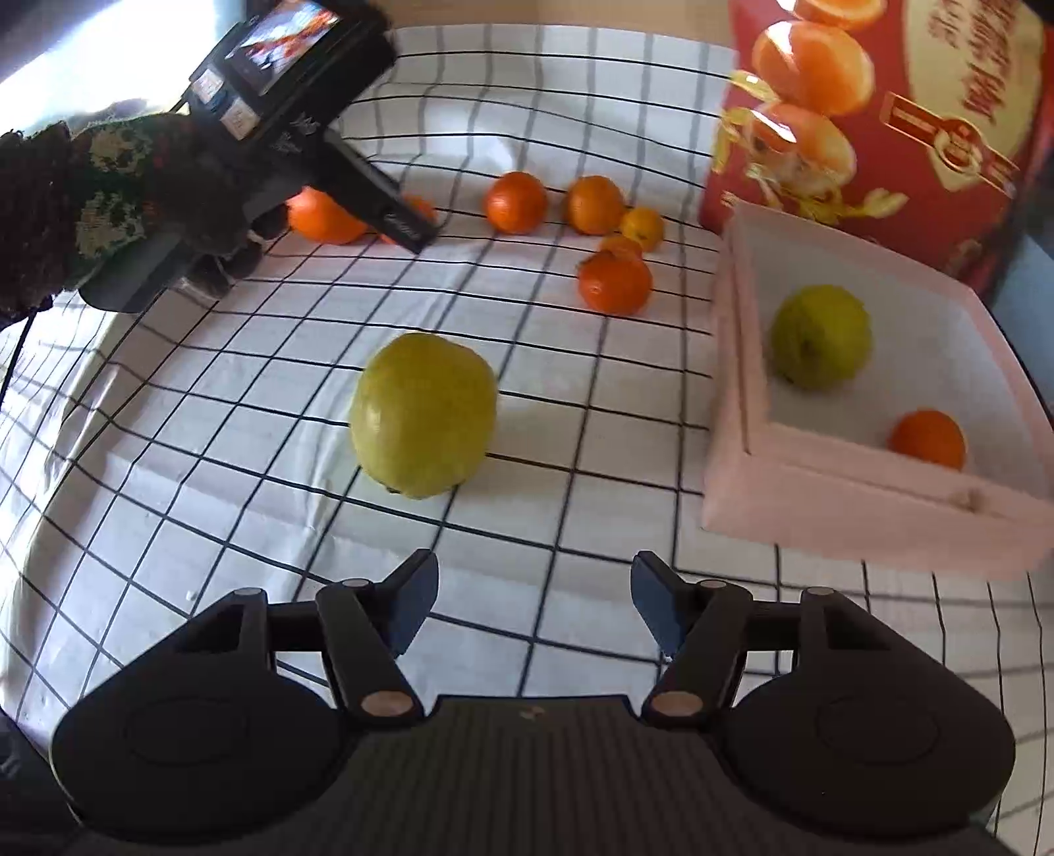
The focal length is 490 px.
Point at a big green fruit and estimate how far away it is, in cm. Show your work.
Pixel: (422, 415)
Edge pixels: (397, 493), (448, 340)
Span in pixels = √((448 - 397)² + (493 - 340)²) = 161 px
Actual span ≈ 6.2 cm
Depth = focal length · actual span / span in pixels = 490 · 6.2 / 161 = 18.9 cm
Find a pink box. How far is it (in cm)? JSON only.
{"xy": [857, 508], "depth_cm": 16.0}
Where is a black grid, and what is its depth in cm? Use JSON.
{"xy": [593, 409], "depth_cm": 24.2}
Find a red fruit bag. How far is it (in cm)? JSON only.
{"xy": [890, 132], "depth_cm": 21.2}
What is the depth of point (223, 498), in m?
0.206
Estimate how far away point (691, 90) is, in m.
0.324
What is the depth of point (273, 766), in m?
0.041
